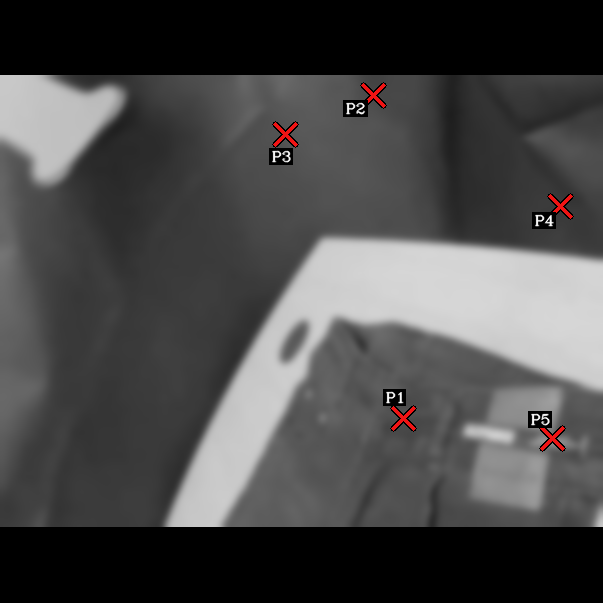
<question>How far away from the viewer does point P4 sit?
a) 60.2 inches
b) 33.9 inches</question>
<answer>b) 33.9 inches</answer>
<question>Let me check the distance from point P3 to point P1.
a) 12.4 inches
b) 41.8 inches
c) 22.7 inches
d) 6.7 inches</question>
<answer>c) 22.7 inches</answer>
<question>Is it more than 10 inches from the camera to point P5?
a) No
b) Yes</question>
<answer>a) No</answer>
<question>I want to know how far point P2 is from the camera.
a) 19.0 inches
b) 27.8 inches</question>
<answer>b) 27.8 inches</answer>
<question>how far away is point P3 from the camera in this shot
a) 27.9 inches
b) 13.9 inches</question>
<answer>a) 27.9 inches</answer>
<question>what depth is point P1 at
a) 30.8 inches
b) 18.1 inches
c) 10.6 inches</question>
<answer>c) 10.6 inches</answer>
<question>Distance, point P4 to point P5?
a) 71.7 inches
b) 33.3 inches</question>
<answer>b) 33.3 inches</answer>
